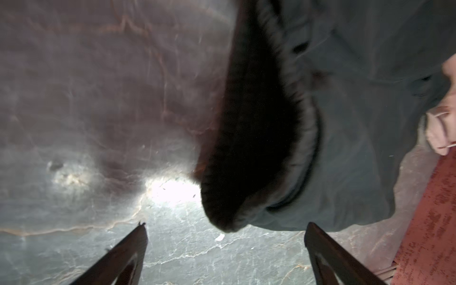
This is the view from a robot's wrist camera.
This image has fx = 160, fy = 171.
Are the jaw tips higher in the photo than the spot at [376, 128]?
No.
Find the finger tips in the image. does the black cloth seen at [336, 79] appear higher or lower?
In the image, the black cloth seen at [336, 79] appears higher than the finger tips.
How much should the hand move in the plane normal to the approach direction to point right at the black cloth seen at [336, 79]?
It's 12.0 centimeters to the right and 6.6 centimeters up.
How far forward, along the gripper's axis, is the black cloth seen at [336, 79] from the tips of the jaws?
Roughly 11.8 centimeters.
